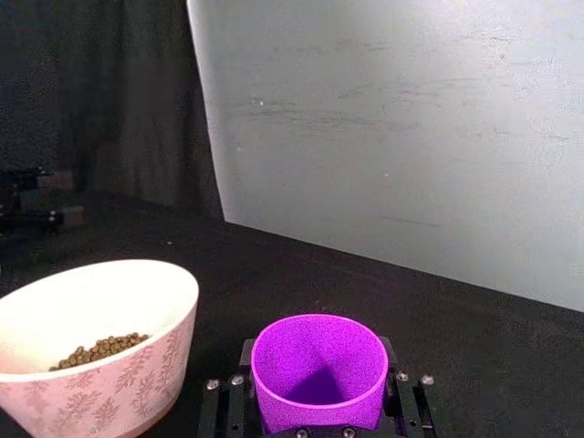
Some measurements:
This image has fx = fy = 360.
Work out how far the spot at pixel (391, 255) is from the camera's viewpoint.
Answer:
77.5cm
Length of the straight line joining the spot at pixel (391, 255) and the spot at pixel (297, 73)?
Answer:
44.4cm
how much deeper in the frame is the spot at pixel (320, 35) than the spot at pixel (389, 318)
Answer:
37.2cm
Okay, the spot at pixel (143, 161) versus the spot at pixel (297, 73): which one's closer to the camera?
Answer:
the spot at pixel (297, 73)
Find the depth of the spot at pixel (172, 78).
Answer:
87.1cm
